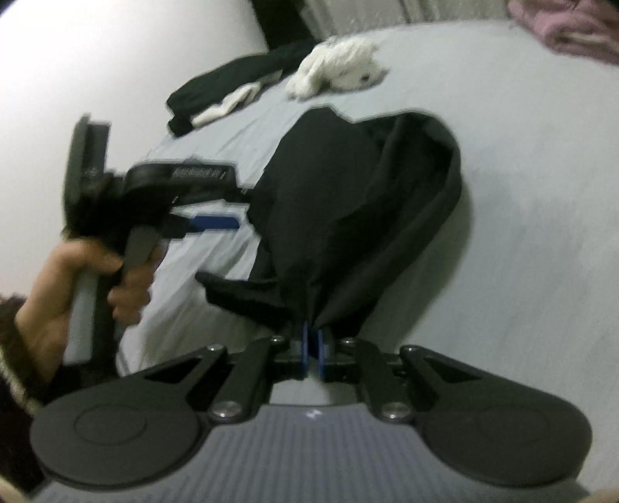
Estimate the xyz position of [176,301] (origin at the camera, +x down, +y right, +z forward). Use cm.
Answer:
(5.3, -15.8, 30.6)

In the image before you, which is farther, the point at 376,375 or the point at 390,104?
the point at 390,104

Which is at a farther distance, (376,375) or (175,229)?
(175,229)

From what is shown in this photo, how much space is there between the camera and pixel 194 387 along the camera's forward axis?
0.211 ft

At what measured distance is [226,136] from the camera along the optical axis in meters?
0.652

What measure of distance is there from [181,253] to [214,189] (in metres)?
0.208

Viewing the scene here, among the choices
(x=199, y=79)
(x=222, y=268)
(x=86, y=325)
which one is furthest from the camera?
(x=199, y=79)

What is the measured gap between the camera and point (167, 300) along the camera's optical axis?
0.316 metres

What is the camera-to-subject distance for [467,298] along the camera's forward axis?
0.182 metres

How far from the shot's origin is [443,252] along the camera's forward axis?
21.4 centimetres

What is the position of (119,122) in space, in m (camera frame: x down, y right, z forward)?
(-0.828, -1.193, 1.344)

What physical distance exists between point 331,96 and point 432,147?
0.446m

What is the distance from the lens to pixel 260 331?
0.229 m

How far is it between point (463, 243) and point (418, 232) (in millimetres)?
68

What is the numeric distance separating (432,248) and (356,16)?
2.548m

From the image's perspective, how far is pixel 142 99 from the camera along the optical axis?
141.9 centimetres

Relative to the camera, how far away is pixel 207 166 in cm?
19.1
